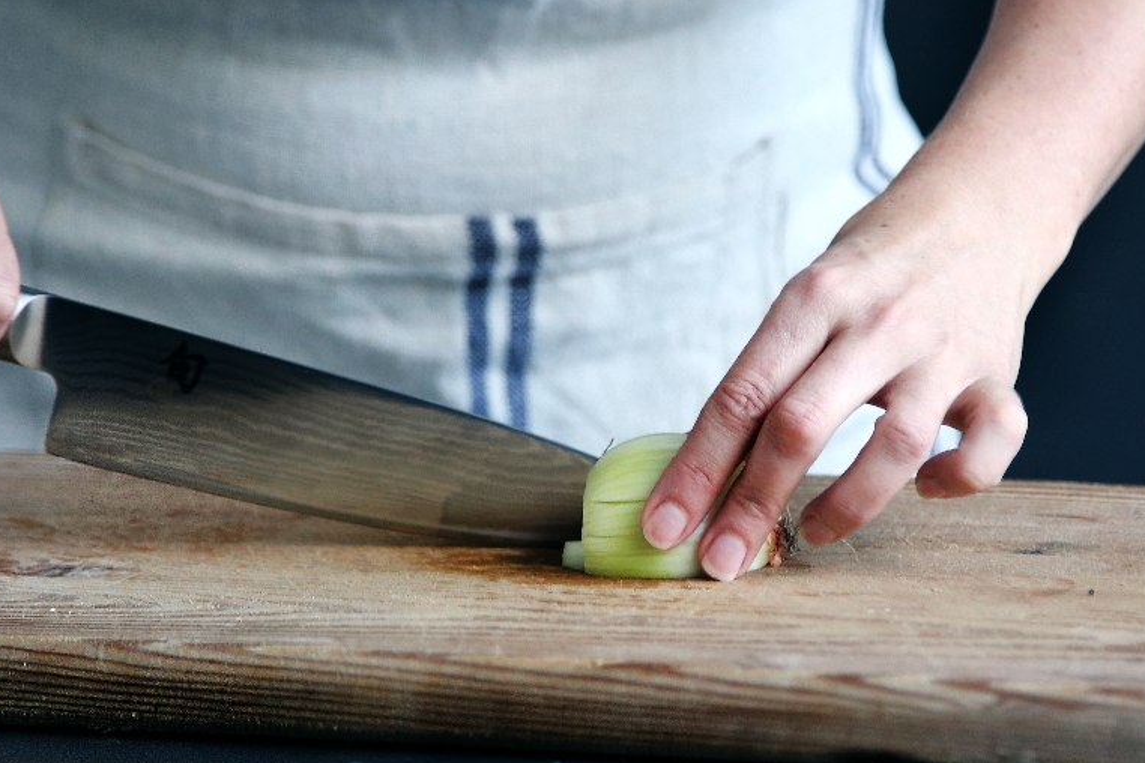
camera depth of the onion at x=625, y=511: 67 centimetres
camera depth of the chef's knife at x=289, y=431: 71 centimetres
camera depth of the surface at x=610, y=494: 67 centimetres
